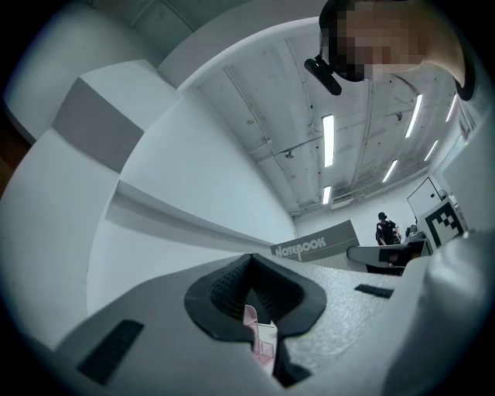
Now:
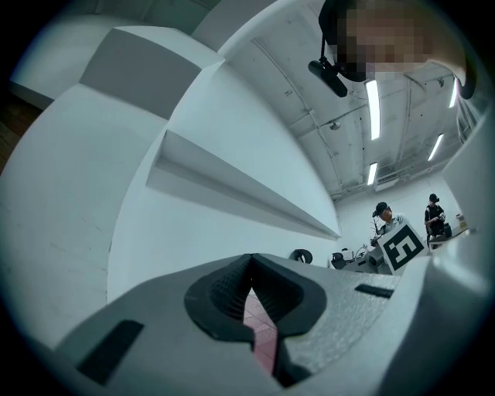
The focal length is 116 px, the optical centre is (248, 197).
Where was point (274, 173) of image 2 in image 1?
[216, 205]
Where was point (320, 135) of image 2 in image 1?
[277, 162]
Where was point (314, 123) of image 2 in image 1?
[271, 151]
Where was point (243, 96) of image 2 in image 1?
[201, 127]
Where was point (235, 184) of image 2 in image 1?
[178, 216]
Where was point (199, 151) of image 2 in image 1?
[145, 195]
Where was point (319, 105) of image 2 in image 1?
[278, 134]
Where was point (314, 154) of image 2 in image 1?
[272, 177]
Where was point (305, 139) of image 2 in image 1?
[264, 164]
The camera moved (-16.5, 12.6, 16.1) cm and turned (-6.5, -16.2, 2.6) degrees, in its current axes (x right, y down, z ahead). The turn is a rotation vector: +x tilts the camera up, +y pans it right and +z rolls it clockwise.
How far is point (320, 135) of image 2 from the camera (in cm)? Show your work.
Match in image 1: (277, 162)
Lens distortion: too large to triangulate
Estimated depth ≈ 185.0 cm
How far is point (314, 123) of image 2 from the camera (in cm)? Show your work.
Match in image 1: (271, 151)
Lens distortion: too large to triangulate
Estimated depth ≈ 169.1 cm
